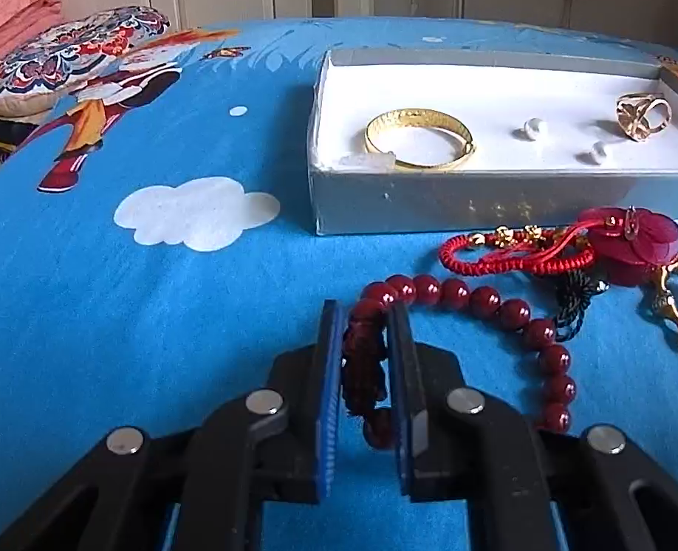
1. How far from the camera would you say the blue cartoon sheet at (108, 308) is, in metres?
0.174 m.
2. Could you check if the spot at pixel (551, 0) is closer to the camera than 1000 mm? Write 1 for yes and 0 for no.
1
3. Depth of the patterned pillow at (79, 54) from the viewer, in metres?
0.551 m.
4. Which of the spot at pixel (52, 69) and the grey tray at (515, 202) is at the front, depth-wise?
The grey tray at (515, 202).
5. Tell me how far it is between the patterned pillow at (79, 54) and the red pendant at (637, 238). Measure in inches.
28.5 in.
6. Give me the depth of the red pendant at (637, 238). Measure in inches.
6.3 in.
